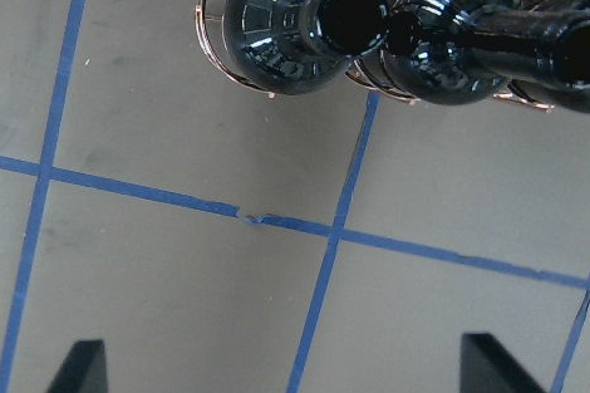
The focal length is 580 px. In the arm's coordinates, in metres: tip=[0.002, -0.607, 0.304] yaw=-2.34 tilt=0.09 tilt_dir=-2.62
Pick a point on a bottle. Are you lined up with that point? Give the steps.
Bottle: pixel (324, 3)
Where the gripper would land: (218, 163)
Gap right in the image ≈ 0.024 m
Gap up in the image ≈ 0.099 m
Image right, in the arm's axes = (cos(yaw), sin(yaw)) = (cos(-2.34), sin(-2.34)) = (-0.696, -0.718)
Image up, in the arm's axes = (-sin(yaw), cos(yaw)) = (0.718, -0.696)
Move = gap right × image right + gap up × image up = 0.024 × (-0.696, -0.718) + 0.099 × (0.718, -0.696) = (0.054, -0.086) m
New position = tip + move = (0.002, -0.607) + (0.054, -0.086) = (0.056, -0.693) m
Length of the move = √(0.054² + (-0.086)²) = 0.102 m
Lined up (within 0.02 m)? 0.102 ≥ 0.02, so no
